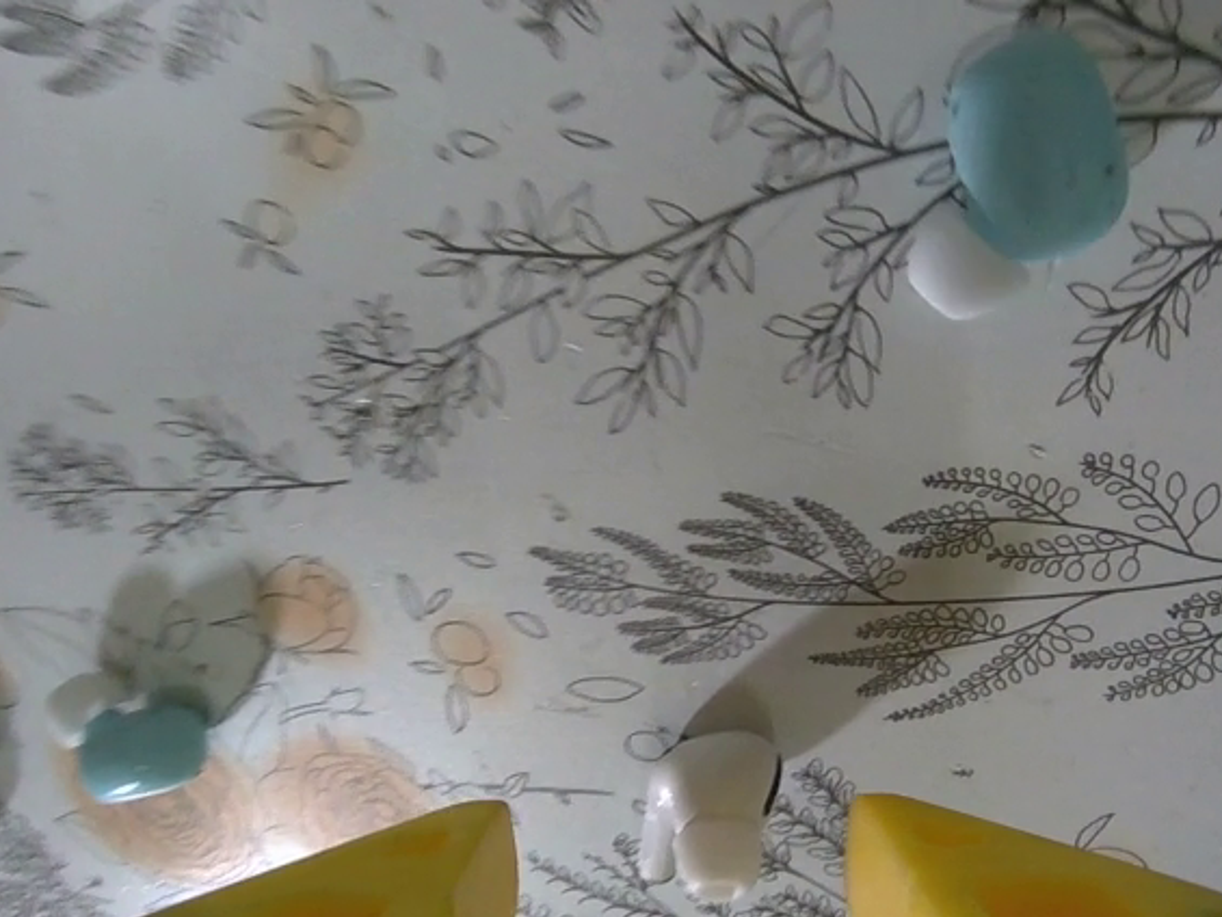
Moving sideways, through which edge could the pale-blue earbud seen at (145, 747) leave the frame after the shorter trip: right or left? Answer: Left
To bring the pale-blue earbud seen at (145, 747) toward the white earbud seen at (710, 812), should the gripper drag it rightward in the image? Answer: Yes
